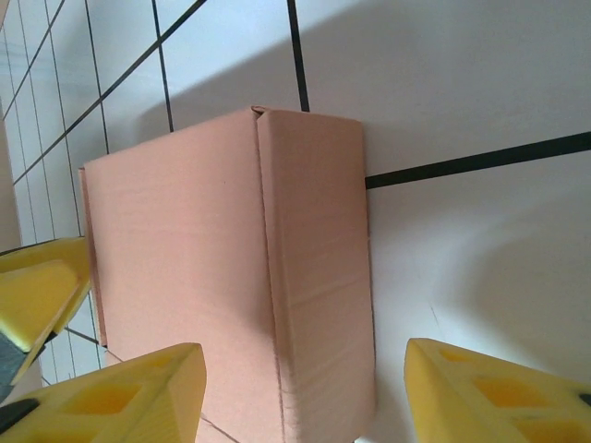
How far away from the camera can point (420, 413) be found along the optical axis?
3.26 inches

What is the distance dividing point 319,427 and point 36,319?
141mm

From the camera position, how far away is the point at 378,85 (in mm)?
113

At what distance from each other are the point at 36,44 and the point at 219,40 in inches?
13.27

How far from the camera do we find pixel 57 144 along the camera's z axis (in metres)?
0.365

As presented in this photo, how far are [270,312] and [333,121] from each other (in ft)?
0.187

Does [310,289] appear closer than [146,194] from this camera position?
Yes

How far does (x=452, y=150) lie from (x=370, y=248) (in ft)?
0.132

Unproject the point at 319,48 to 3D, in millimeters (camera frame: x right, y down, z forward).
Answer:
(8, -62, 128)

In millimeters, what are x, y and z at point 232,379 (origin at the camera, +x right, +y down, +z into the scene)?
(-20, 49, 115)

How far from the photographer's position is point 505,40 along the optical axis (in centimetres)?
8.8

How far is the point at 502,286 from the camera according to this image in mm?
95

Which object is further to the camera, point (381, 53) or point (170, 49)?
point (170, 49)

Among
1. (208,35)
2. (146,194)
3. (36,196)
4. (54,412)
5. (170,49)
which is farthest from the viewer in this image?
(36,196)

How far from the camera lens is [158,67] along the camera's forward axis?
208 millimetres

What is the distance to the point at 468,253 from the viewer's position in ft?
0.328

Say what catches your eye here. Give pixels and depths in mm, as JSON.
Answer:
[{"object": "box", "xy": [203, 268], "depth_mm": 117}]

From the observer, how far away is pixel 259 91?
0.151 m
